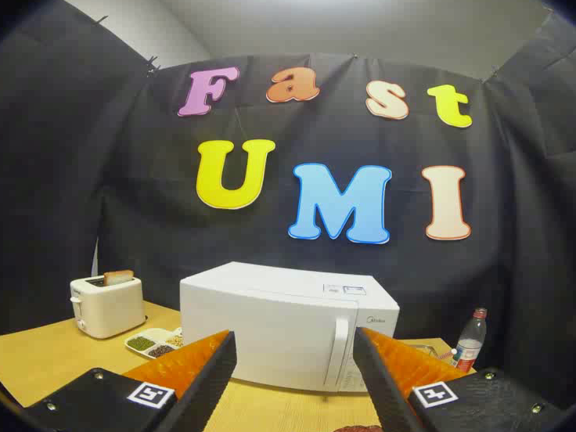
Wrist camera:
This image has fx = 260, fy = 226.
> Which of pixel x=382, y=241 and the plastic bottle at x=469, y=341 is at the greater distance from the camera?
pixel x=382, y=241
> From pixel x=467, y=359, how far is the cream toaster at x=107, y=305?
859mm
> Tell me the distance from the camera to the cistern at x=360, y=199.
No cistern in view, so I can't say.
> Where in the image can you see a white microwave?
x=287, y=327
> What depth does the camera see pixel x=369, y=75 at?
944mm
